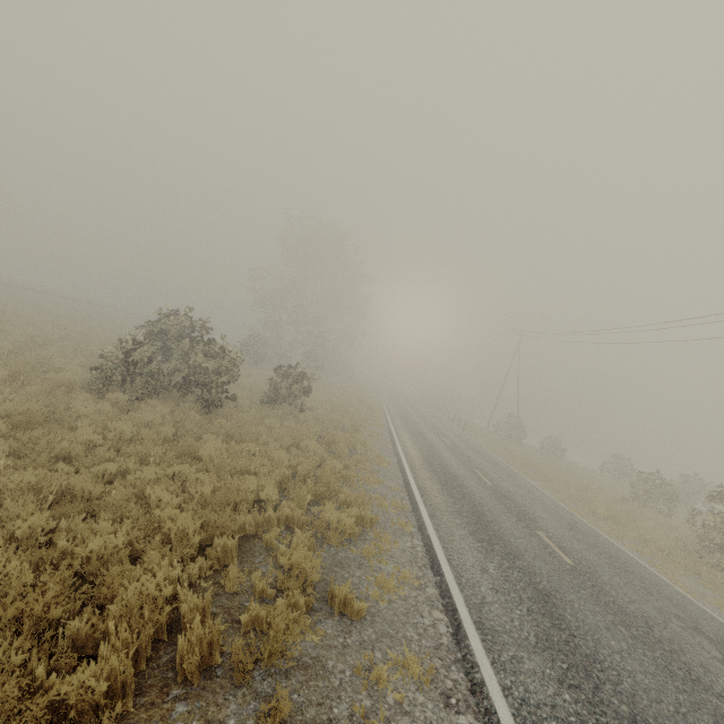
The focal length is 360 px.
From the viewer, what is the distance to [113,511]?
6.05 metres

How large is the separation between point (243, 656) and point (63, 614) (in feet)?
6.09

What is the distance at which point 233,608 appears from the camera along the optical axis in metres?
4.80

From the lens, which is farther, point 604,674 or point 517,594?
point 517,594

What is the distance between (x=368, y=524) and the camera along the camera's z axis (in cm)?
814

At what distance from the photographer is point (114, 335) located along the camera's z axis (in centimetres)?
2562

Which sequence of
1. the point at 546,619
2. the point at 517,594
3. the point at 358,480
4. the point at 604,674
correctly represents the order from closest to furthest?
1. the point at 604,674
2. the point at 546,619
3. the point at 517,594
4. the point at 358,480

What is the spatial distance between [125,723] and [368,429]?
17.4m

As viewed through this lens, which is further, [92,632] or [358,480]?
[358,480]

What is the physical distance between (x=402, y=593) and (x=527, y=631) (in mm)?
2036

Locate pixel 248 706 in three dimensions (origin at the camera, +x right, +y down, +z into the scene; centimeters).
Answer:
(-112, 340, 358)

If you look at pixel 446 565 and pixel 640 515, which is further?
pixel 640 515

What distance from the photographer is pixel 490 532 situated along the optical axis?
9.55 metres

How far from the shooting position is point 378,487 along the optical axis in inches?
442

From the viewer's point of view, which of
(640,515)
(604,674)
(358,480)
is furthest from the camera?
(640,515)

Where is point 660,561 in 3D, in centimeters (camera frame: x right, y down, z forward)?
(1019, 683, 1238)

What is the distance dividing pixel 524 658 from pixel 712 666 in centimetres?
408

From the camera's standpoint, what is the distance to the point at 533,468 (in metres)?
24.0

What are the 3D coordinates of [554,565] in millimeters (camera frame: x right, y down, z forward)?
(4583, 4825, 8602)

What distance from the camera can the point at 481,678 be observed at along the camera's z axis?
15.3 ft

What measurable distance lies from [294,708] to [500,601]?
14.0ft

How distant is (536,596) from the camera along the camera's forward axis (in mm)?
6918

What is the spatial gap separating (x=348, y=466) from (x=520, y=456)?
18.3 m
